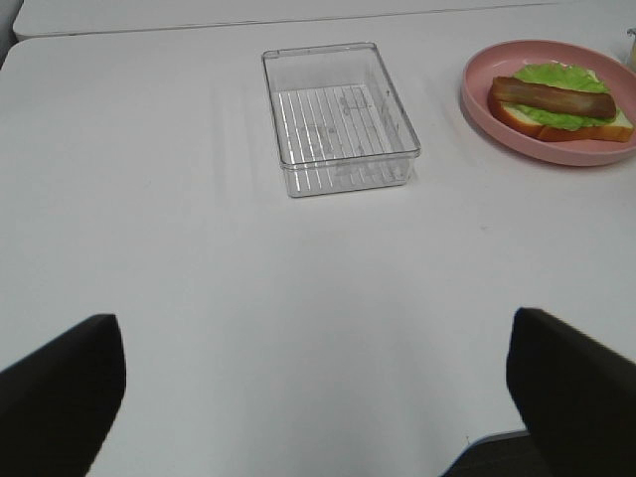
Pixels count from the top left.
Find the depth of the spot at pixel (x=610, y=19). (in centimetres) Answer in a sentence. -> The camera sees the spot at pixel (x=610, y=19) at a depth of 71.2 centimetres.
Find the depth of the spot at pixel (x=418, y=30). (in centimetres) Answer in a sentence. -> The camera sees the spot at pixel (x=418, y=30) at a depth of 68.7 centimetres.
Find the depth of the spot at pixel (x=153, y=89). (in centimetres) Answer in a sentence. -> The camera sees the spot at pixel (x=153, y=89) at a depth of 58.8 centimetres.
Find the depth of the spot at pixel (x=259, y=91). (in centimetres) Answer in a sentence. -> The camera sees the spot at pixel (x=259, y=91) at a depth of 59.0 centimetres.
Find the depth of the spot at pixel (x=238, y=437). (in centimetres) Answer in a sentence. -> The camera sees the spot at pixel (x=238, y=437) at a depth of 33.4 centimetres.
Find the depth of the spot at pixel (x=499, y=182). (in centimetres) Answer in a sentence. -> The camera sees the spot at pixel (x=499, y=182) at a depth of 49.8 centimetres.
